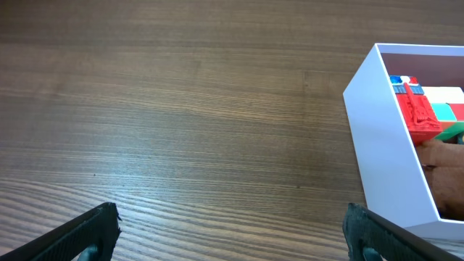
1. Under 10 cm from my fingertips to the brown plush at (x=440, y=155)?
no
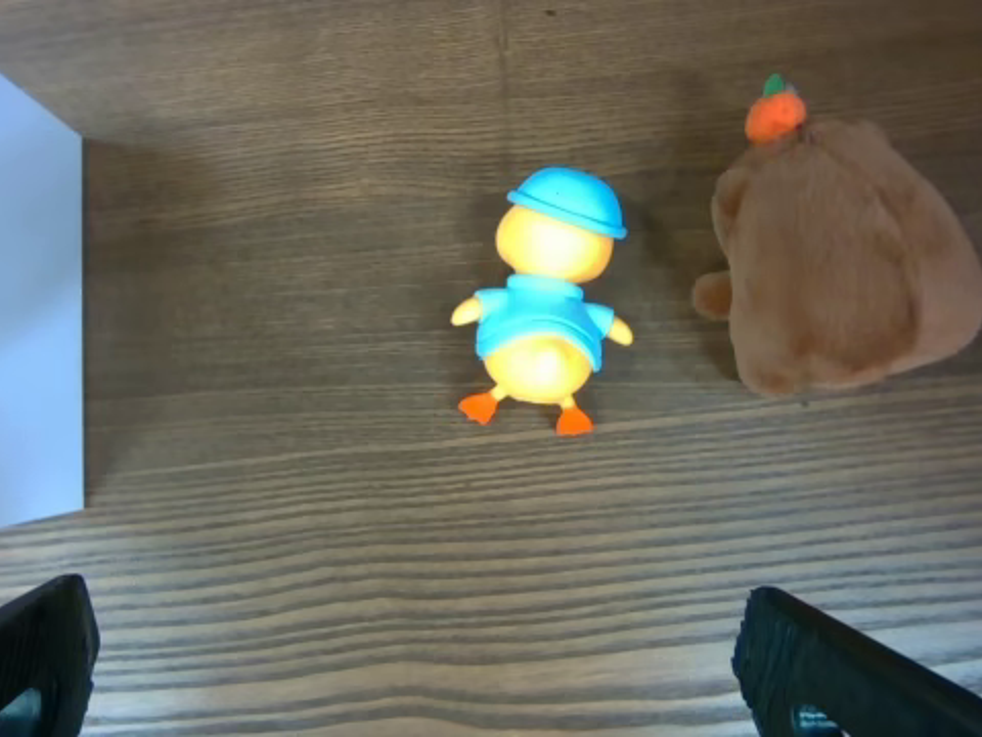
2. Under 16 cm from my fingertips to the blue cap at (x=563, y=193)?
no
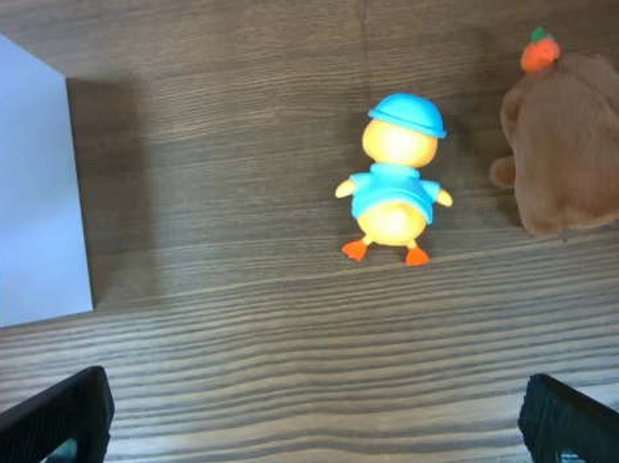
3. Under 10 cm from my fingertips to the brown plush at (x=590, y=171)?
no
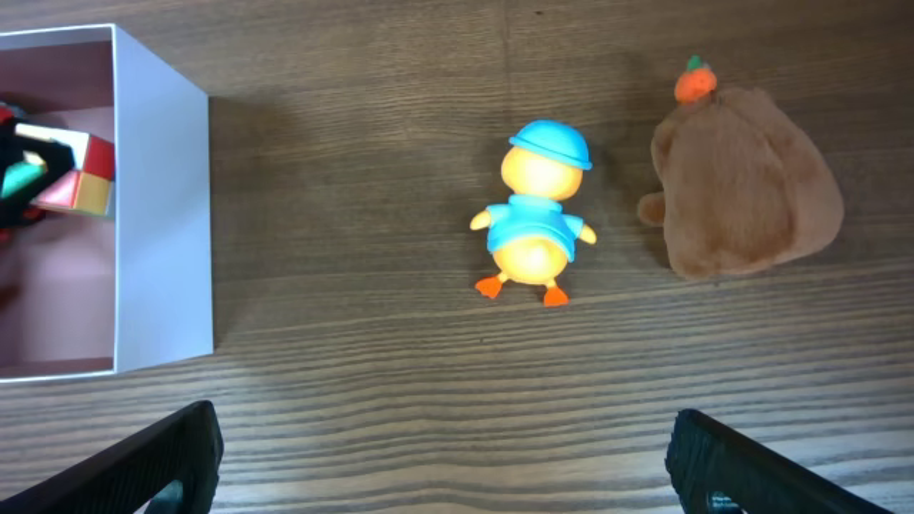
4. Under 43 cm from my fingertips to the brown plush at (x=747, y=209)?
yes
